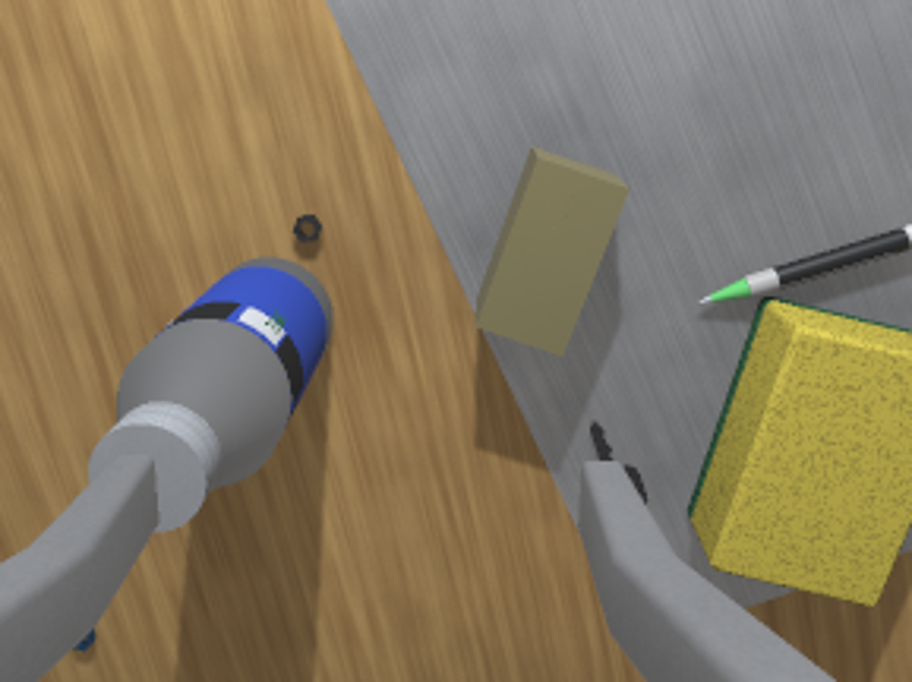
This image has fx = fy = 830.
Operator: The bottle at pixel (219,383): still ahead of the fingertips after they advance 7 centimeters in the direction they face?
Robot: yep
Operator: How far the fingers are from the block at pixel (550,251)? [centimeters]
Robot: 17.6
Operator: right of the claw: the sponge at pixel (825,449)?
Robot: yep
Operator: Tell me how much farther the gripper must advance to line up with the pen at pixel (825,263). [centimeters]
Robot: 18.9
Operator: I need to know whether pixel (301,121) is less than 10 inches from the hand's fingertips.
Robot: yep
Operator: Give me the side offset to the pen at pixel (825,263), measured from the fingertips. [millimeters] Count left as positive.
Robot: -152
